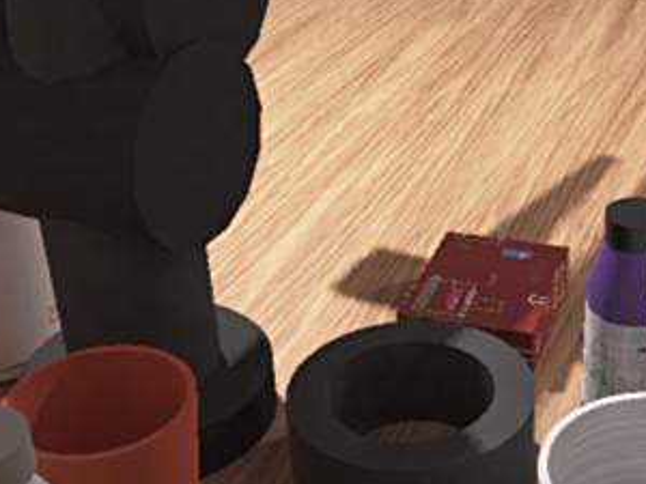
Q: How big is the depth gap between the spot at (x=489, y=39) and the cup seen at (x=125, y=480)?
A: about 61.3 cm
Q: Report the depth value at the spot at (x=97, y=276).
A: about 56.0 cm
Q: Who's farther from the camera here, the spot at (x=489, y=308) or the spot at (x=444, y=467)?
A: the spot at (x=489, y=308)
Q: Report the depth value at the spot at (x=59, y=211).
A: about 53.9 cm
